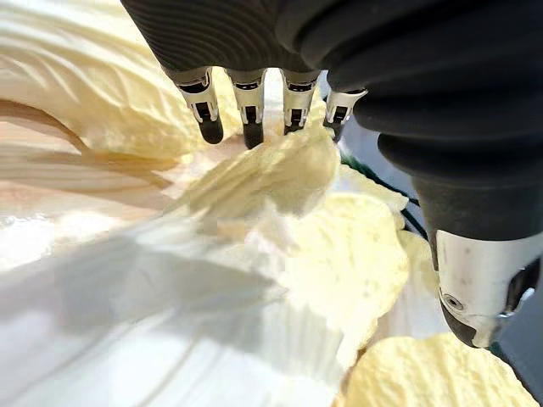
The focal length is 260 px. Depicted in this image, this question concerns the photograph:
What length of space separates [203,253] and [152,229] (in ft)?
0.101

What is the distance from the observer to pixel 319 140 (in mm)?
146

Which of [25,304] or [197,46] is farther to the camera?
[25,304]

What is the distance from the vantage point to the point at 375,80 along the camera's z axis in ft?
0.193

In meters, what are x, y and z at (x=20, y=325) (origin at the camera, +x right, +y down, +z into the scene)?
(-0.117, 0.052, 0.115)

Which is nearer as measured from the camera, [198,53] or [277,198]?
[198,53]

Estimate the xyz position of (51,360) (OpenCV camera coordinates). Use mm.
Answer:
(-101, 67, 113)

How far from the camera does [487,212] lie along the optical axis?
70mm

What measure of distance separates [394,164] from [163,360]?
0.127 meters

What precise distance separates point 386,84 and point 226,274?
0.412ft

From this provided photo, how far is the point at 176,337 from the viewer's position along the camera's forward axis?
0.419 ft

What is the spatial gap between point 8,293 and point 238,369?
114 millimetres

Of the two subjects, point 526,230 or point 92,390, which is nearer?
point 526,230

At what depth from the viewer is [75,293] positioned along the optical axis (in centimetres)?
12.8

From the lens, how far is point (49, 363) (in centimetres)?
11.3

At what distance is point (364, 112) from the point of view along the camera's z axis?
0.070 m

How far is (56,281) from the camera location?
0.127m

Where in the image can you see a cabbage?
(280, 254)
